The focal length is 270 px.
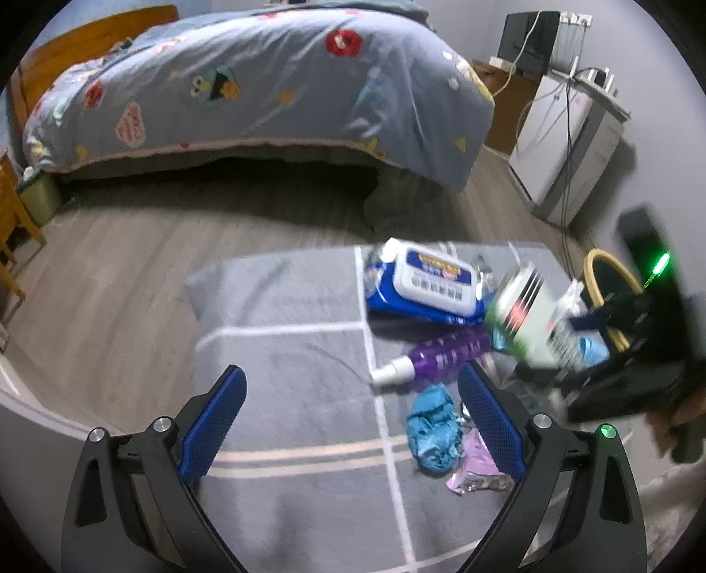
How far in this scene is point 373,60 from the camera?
0.40 metres

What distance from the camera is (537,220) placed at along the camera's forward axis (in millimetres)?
882

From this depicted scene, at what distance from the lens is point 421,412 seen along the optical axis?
207mm

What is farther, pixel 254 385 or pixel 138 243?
pixel 138 243

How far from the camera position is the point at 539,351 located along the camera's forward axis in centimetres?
16.9

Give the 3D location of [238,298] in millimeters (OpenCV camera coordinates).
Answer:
(-120, 8, 267)

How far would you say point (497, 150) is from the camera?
4.167ft

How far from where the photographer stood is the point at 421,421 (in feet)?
0.67

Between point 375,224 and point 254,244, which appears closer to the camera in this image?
point 254,244

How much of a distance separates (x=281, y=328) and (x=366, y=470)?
6.04 inches

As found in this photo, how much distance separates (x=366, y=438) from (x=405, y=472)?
47mm

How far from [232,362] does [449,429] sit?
0.654 ft

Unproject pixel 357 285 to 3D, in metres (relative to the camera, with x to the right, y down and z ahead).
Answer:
(0.005, -0.006, 0.297)

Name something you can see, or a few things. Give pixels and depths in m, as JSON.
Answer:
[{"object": "pink wrapper", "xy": [477, 467], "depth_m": 0.182}, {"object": "purple bottle", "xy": [437, 357], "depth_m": 0.228}, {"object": "rug", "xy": [287, 353], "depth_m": 0.242}, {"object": "bed", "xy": [265, 88], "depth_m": 0.458}, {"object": "white appliance", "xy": [561, 146], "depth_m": 0.663}, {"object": "crumpled blue wad", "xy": [433, 428], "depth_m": 0.198}]

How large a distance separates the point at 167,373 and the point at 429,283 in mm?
486

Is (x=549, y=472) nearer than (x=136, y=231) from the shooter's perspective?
Yes

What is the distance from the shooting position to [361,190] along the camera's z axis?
2.606ft

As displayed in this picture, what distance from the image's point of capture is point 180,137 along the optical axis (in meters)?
0.54
